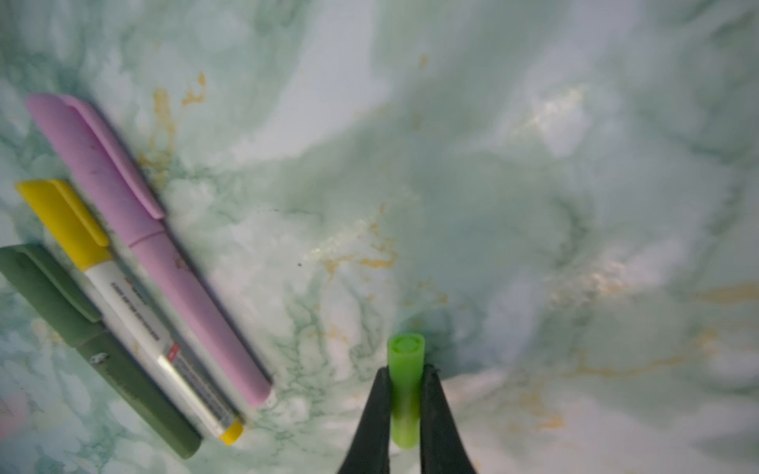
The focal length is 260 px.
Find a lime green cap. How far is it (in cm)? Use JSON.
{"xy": [404, 344], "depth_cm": 8.6}
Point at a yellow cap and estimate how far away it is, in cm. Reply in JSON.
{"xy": [233, 433], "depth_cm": 13.0}
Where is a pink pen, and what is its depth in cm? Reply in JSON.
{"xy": [122, 194], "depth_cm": 9.8}
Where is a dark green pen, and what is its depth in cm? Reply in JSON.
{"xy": [91, 341], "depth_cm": 13.5}
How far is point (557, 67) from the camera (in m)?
0.063
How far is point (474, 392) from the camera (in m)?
0.096
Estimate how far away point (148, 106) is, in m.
0.094
